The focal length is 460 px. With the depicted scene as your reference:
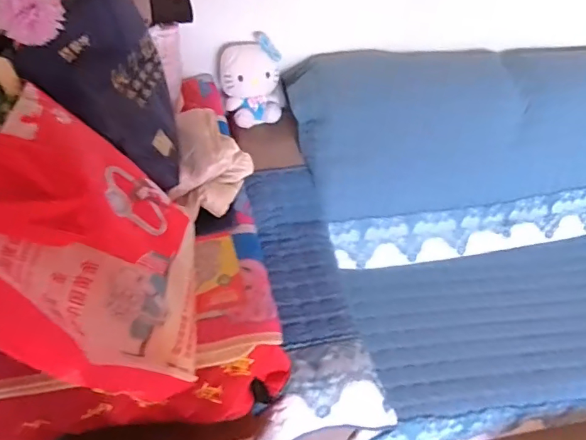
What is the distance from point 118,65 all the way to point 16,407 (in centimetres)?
56.1

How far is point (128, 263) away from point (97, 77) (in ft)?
1.00

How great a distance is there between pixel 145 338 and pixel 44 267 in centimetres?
16.1

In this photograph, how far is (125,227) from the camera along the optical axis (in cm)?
65.0

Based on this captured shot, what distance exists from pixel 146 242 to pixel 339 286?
0.52 m

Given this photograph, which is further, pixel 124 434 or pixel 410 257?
pixel 410 257

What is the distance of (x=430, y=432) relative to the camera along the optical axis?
101.6 cm

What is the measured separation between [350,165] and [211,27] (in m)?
0.60

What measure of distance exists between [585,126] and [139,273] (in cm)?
117.7

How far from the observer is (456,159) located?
120.5cm

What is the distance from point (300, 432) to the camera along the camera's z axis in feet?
2.83

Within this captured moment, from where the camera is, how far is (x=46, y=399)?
2.346 ft

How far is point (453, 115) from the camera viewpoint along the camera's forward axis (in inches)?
46.47

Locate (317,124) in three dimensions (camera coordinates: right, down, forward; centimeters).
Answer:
(6.1, -24.1, 115.6)

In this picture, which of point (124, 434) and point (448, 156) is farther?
point (448, 156)

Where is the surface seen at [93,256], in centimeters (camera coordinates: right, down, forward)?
(-26.8, 4.9, 60.7)

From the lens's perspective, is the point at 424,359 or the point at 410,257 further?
the point at 410,257

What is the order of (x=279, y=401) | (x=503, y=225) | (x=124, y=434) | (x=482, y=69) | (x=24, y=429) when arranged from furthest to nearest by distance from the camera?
1. (x=503, y=225)
2. (x=482, y=69)
3. (x=124, y=434)
4. (x=279, y=401)
5. (x=24, y=429)

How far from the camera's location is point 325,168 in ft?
3.83

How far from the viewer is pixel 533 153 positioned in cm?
121.6

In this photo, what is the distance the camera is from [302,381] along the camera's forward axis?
869mm

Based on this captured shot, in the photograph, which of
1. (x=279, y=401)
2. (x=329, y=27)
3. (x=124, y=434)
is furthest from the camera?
(x=329, y=27)

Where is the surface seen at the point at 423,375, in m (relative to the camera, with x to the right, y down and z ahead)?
(0.300, 0.359, 1.055)
